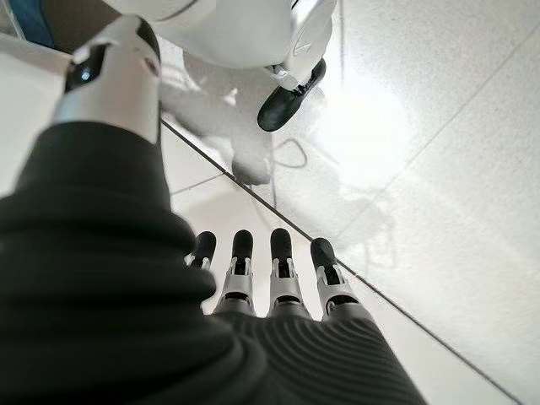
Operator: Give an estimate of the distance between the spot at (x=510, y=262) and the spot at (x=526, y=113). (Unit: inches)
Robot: 11.6
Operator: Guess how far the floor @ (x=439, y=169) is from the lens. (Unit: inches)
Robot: 22.4
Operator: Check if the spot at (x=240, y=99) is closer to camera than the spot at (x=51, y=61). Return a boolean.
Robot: false
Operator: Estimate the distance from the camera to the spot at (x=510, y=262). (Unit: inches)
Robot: 21.7
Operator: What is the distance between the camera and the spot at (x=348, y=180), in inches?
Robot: 23.8
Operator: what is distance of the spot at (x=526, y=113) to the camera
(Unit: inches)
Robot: 20.6
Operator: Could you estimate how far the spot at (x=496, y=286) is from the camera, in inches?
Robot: 22.0
